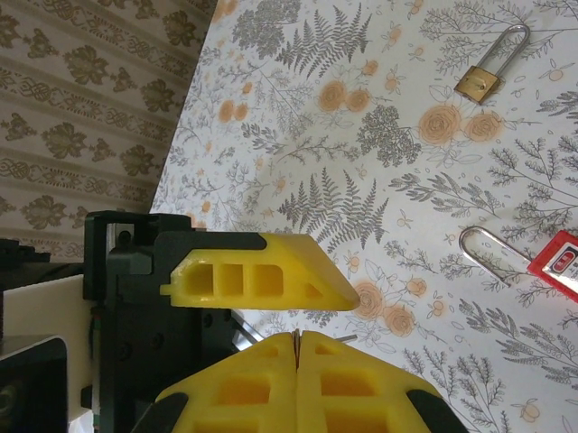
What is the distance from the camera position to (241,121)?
21.97 inches

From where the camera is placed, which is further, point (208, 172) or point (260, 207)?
point (208, 172)

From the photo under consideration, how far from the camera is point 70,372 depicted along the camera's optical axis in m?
0.126

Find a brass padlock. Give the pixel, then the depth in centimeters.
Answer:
(477,83), 32.0 centimeters

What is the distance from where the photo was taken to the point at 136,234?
0.484 feet

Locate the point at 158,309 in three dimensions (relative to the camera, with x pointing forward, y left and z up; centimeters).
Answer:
(14.0, 5.3, -3.7)

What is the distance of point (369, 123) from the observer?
1.321 feet

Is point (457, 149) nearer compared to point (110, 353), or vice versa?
point (110, 353)

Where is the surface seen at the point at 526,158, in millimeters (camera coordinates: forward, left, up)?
(296, -200, 49)

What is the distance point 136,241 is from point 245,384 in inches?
3.77

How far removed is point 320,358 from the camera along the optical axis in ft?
0.248

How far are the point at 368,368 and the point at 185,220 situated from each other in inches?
4.53

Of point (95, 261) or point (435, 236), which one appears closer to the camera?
point (95, 261)

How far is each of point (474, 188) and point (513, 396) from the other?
0.175 metres

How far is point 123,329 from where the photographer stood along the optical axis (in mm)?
127

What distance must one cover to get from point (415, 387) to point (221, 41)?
2.226ft

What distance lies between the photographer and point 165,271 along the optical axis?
0.122 metres

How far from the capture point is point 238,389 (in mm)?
73
